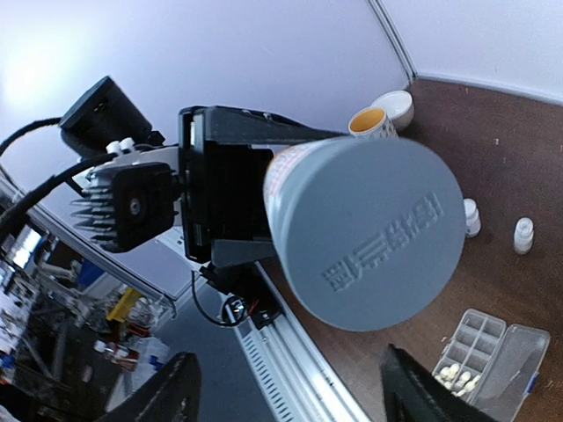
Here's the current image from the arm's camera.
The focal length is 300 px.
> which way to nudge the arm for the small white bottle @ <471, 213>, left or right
right
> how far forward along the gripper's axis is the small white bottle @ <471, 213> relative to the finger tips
11.4 inches
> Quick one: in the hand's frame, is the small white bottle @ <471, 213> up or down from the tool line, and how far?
2.9 inches down
